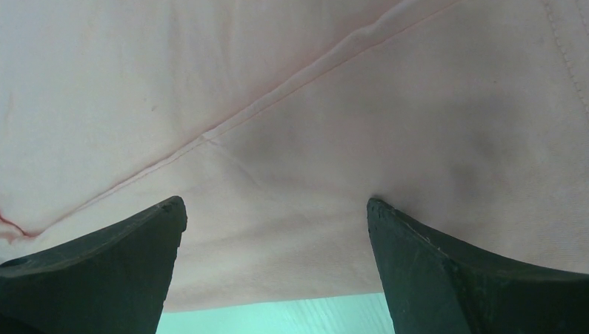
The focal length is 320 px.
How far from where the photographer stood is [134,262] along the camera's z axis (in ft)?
0.33

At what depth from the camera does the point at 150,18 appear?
0.488 feet

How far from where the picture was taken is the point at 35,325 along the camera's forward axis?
63 millimetres

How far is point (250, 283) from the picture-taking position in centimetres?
20.3

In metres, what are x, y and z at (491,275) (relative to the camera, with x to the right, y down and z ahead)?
(0.038, 0.021, 0.061)

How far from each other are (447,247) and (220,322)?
0.20 metres

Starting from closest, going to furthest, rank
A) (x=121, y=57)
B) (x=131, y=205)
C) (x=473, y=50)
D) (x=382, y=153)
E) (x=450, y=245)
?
1. (x=450, y=245)
2. (x=473, y=50)
3. (x=382, y=153)
4. (x=121, y=57)
5. (x=131, y=205)

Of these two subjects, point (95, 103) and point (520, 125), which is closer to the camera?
point (520, 125)

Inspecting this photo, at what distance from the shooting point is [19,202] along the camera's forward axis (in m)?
0.26

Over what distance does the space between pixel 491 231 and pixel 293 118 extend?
0.10 meters

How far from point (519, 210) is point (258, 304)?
6.27 inches

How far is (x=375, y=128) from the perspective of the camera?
0.441 feet

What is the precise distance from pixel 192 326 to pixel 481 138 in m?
0.24

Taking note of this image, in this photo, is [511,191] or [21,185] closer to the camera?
[511,191]

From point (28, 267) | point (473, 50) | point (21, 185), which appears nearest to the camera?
point (28, 267)

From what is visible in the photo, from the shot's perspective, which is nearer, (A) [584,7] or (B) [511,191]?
(A) [584,7]

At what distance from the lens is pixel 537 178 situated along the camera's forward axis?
122mm

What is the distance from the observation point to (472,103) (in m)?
0.12

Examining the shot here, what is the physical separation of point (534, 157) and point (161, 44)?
0.17m

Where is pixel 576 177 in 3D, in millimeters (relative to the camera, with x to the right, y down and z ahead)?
(104, 4, 117)

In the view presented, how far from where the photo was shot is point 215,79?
5.92 inches

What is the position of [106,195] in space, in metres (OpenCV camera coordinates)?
(-0.130, 0.020, 0.217)
